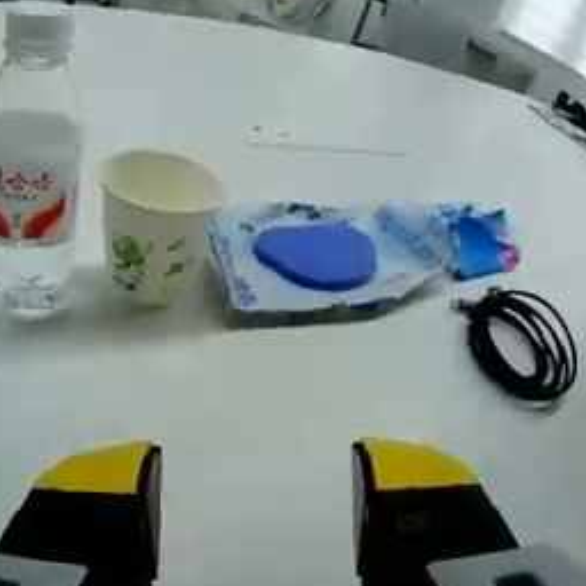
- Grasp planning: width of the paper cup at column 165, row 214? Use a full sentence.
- The width of the paper cup at column 165, row 214 is 6.0 cm.
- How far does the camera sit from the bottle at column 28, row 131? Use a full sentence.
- The estimated depth of the bottle at column 28, row 131 from the camera is 20.0 cm.
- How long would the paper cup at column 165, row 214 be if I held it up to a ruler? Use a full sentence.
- Lengthwise, the paper cup at column 165, row 214 comes in at around 9.5 cm.
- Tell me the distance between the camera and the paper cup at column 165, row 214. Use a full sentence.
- The depth of the paper cup at column 165, row 214 is 25.6 cm.
